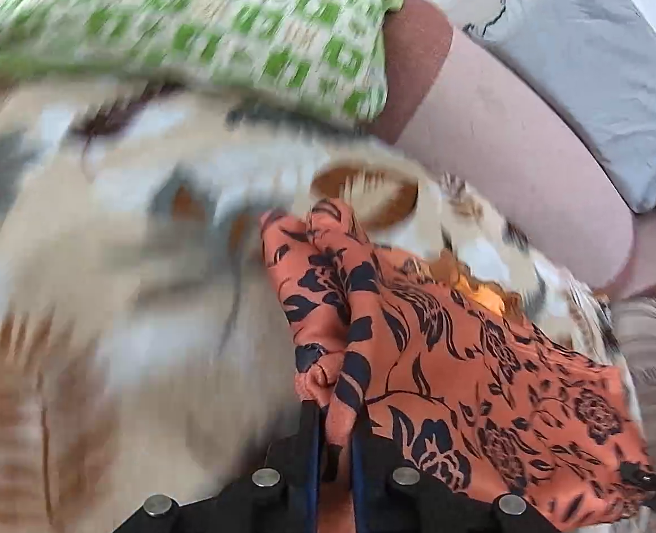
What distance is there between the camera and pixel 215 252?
0.828 feet

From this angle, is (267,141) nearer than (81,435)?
No

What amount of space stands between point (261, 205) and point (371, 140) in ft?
0.803

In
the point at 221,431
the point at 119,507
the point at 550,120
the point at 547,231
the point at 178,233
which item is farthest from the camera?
the point at 547,231

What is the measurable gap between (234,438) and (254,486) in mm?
136

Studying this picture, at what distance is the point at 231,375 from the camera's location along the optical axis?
20.8 cm

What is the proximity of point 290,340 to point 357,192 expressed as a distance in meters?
0.202

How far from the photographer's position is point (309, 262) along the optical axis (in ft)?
0.548

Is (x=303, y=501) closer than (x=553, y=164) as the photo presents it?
Yes

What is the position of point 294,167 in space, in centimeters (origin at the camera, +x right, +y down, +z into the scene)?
(-3.4, -10.3, 34.8)

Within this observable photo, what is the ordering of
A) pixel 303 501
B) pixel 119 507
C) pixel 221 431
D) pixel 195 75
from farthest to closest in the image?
1. pixel 195 75
2. pixel 221 431
3. pixel 119 507
4. pixel 303 501

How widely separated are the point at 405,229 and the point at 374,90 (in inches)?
6.71

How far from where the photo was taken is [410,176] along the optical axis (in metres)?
0.463

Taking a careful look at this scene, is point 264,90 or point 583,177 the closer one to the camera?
point 264,90

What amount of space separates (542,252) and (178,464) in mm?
719

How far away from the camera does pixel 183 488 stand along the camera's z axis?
0.153 metres

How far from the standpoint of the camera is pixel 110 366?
0.566ft

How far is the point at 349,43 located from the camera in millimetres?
321

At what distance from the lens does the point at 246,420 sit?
0.643 ft

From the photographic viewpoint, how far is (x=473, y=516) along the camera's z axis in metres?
0.058

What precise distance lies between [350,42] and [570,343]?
53.6 centimetres

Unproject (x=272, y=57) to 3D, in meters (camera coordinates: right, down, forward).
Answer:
(-0.056, -0.220, 0.312)

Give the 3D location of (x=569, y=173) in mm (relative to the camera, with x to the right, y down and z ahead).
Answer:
(461, -198, 536)
